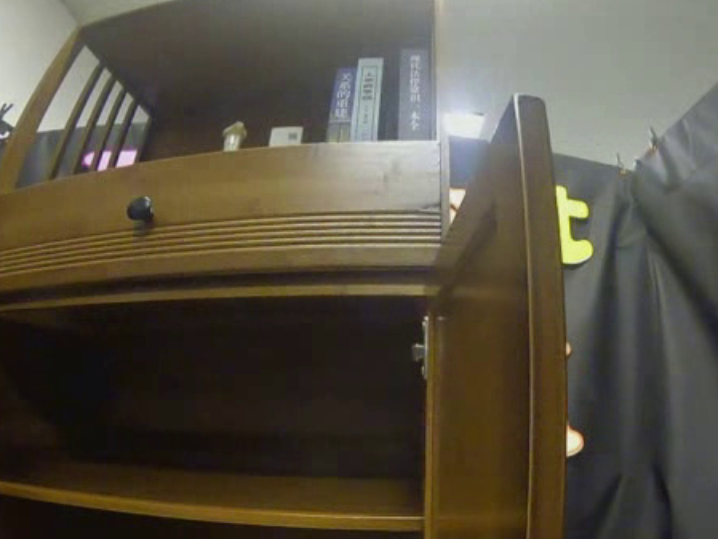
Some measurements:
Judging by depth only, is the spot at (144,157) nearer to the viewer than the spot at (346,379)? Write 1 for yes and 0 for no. 0
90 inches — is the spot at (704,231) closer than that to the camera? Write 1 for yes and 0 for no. 1
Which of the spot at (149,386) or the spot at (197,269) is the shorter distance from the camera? The spot at (197,269).
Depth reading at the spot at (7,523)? 18.9 inches.
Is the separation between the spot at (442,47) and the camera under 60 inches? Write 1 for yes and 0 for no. 1
